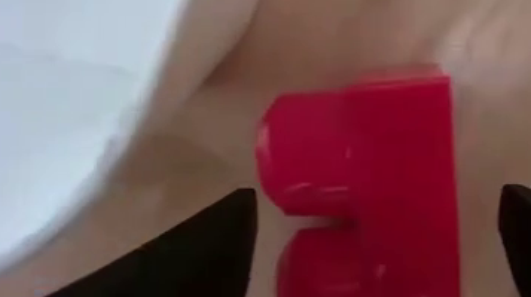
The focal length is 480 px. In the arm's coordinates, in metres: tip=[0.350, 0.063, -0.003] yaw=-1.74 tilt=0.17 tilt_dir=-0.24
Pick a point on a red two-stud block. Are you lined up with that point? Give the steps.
Red two-stud block: at (356, 141)
Where the gripper would land: (380, 206)
Error right in the picture ≈ -0.006 m
Error up in the picture ≈ 0.019 m
Picture right, in the arm's axes = (cos(yaw), sin(yaw)) = (cos(-1.74), sin(-1.74)) = (-0.168, -0.986)
Picture up, in the arm's axes = (-sin(yaw), cos(yaw)) = (0.986, -0.168)
Move = error right · picture right + error up · picture up = -0.006 · (-0.168, -0.986) + 0.019 · (0.986, -0.168) = (0.020, 0.003) m
Goal = tip + move = (0.350, 0.063) + (0.020, 0.003) = (0.370, 0.066) m
Distance to move = √(0.020² + 0.003²) = 0.02022 m
Lined up (within 0.02 m)? 0.02022 ≥ 0.02, so no
